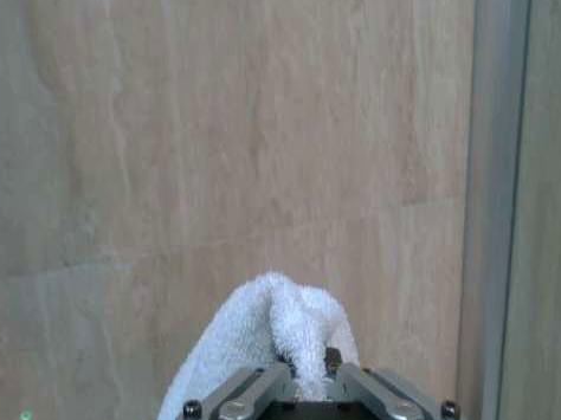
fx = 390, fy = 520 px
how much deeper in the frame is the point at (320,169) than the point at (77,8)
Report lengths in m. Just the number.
0.086
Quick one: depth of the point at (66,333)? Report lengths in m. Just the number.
0.385
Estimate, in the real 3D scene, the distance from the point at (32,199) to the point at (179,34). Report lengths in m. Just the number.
0.180
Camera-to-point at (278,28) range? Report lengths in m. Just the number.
0.400
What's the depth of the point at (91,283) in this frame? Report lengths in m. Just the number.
0.385
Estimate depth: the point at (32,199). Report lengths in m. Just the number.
0.360
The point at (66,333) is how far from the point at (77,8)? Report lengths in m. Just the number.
0.233
